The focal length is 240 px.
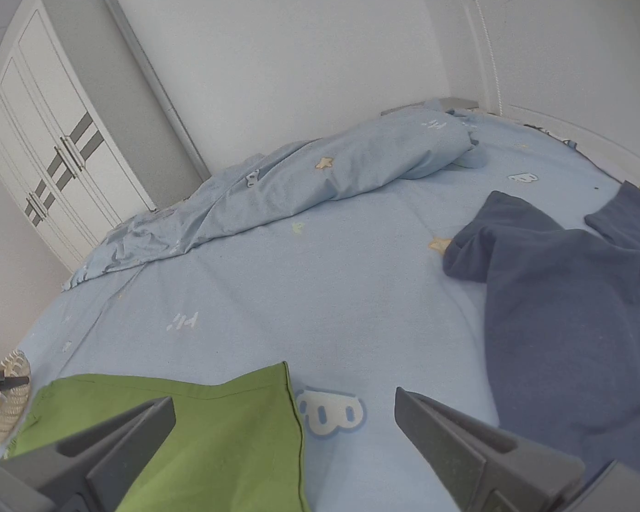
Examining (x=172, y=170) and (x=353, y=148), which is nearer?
(x=353, y=148)

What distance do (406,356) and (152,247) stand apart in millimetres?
616

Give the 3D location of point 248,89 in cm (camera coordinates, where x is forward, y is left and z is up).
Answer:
(116.7, 36.7, 95.4)

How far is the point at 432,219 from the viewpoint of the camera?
29.3 centimetres

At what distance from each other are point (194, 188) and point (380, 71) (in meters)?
1.276

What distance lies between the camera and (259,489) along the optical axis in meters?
0.099

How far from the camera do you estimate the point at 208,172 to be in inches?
57.00

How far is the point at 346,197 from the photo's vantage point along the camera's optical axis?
41.7 centimetres

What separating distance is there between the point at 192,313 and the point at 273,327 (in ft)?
0.454

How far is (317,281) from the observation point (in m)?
0.265

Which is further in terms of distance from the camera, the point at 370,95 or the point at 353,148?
the point at 370,95

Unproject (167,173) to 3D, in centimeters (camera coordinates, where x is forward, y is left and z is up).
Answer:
(118.0, 86.3, 50.5)

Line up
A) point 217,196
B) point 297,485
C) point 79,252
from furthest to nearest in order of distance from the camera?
point 79,252
point 217,196
point 297,485

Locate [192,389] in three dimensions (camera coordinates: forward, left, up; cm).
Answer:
(18.1, 11.7, -12.6)

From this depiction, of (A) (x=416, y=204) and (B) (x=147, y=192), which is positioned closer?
(A) (x=416, y=204)

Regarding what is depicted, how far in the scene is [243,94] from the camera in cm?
118.3

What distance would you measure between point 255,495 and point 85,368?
0.379 metres

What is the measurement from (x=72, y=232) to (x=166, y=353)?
6.248 feet

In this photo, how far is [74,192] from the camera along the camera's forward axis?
989 millimetres

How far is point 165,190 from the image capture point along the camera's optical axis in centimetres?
113.8

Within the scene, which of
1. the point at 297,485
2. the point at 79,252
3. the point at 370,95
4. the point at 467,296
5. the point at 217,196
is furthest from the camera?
the point at 79,252

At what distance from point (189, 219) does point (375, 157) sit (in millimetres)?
419

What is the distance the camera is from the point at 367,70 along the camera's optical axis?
1.082 m
